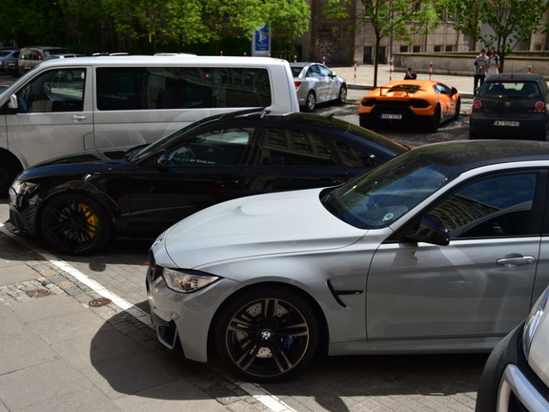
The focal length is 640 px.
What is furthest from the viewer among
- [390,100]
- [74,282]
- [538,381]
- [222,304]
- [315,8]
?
[315,8]

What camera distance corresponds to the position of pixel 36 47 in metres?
34.3

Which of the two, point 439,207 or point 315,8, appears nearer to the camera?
point 439,207

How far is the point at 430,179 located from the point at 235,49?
139ft

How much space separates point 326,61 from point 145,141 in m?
39.1

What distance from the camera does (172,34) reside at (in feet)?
86.2

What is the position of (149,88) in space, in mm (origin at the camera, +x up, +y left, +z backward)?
(1689, 1799, -9125)

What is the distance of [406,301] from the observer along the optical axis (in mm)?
4199

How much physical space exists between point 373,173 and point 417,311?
4.49ft

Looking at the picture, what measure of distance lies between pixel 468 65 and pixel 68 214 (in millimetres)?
32910

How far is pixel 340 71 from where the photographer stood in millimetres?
41176

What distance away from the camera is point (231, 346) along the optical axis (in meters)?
4.26

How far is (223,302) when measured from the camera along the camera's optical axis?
4.18 meters

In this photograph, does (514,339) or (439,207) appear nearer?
(514,339)

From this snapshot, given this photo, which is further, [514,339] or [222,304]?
[222,304]

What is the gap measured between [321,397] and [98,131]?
246 inches

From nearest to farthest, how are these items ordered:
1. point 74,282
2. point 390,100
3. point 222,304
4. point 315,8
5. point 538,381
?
point 538,381, point 222,304, point 74,282, point 390,100, point 315,8

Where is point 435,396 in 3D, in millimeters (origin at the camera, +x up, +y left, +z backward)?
(-1263, -1067, -4231)

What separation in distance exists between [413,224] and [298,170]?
2697 mm

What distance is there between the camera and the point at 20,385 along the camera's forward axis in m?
4.28

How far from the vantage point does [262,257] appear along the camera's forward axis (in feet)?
13.6

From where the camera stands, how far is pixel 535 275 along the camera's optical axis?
4187 mm

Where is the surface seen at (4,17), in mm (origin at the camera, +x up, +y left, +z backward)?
(13116, 18827, -44260)
